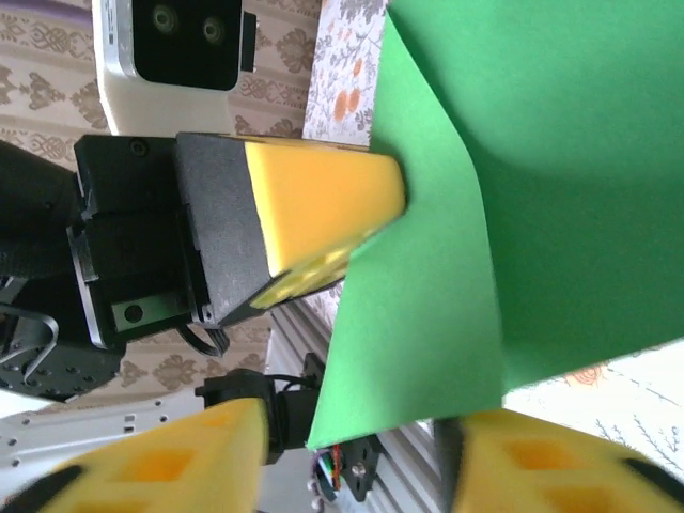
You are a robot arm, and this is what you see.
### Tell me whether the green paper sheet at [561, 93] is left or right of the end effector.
Right.

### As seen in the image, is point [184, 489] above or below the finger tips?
Below.

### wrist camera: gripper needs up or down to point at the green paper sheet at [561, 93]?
Up.

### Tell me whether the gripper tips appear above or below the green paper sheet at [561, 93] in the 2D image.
Below.

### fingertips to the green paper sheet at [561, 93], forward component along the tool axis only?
0.022 meters.

